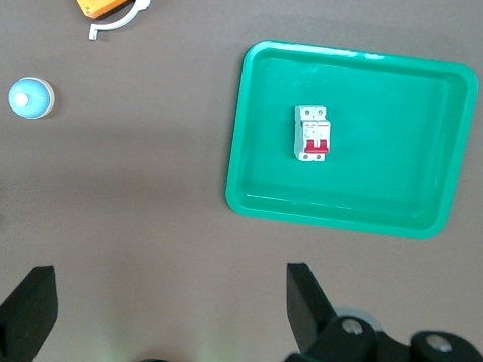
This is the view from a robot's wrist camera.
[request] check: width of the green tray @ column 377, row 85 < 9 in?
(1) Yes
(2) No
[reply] (2) No
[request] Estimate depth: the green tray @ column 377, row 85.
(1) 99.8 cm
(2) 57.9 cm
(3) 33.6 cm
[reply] (2) 57.9 cm
